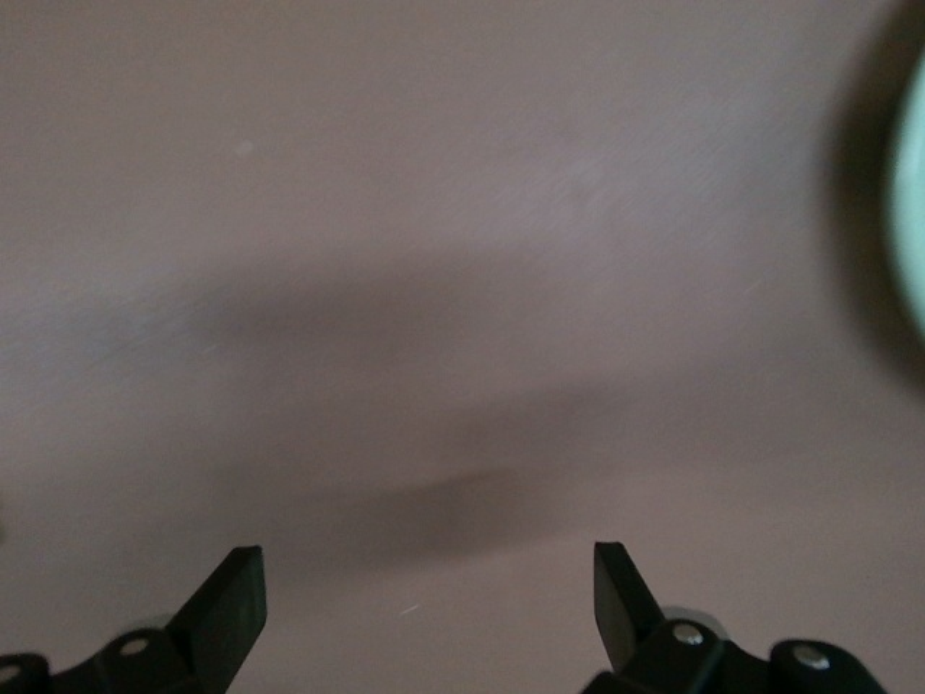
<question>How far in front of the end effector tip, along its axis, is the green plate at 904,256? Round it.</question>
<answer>3 centimetres</answer>
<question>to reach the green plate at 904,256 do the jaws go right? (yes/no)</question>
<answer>Yes</answer>
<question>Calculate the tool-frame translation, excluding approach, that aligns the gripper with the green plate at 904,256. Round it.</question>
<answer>Right by 16 centimetres, up by 9 centimetres</answer>
